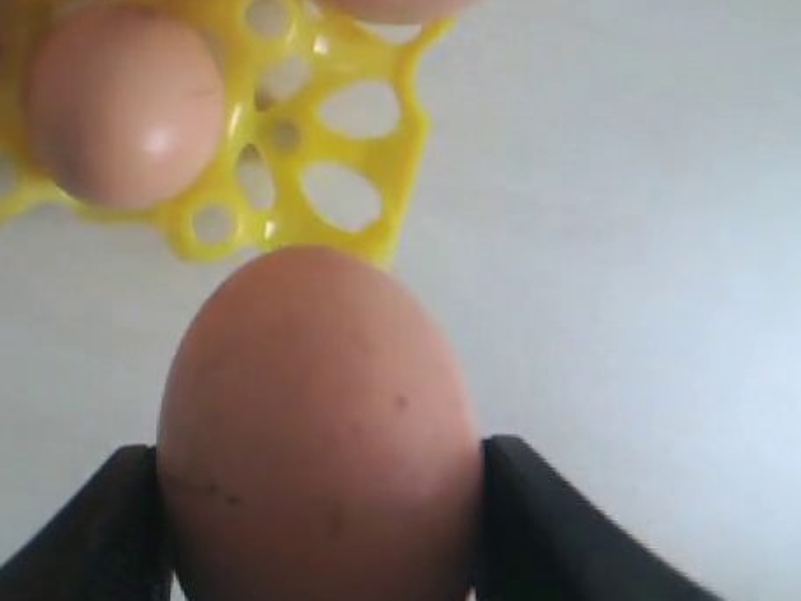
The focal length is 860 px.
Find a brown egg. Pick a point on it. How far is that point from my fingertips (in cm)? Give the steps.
Where the fingertips would meet: pixel (318, 508), depth: about 12.0 cm
Brown egg: pixel (318, 448), depth: about 9.9 cm
Ahead = object depth - fingertip depth = 9.9 - 12.0 = -2.1 cm
Right of the fingertips: about 0.0 cm
Down from the fingertips: about -1.3 cm
Distance = sqrt(ahead^2 + right^2 + down^2) = sqrt((-2.1)^2 + 0.0^2 + (-1.3)^2) = 2.5 cm
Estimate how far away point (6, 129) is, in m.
0.179
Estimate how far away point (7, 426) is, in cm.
23.5
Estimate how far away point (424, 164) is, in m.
0.258
